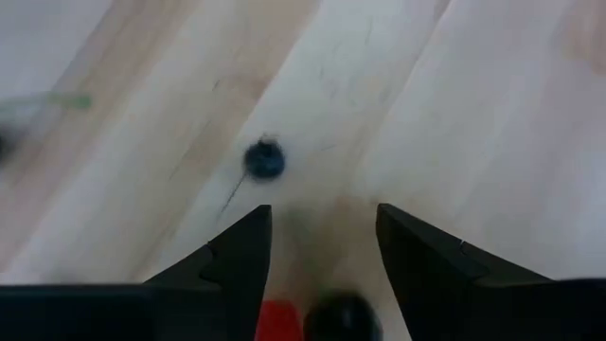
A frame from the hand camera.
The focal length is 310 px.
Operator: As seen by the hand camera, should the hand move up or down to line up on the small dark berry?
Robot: up
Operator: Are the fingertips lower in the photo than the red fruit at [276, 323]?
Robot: no
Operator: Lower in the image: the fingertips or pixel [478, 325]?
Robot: pixel [478, 325]
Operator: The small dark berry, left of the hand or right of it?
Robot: left
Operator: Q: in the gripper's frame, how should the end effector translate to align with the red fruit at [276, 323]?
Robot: left: 1.9 cm and down: 2.9 cm
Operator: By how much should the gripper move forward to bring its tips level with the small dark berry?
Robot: ~0.6 cm
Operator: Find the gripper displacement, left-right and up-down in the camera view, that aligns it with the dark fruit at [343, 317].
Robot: right: 0.3 cm and down: 2.5 cm
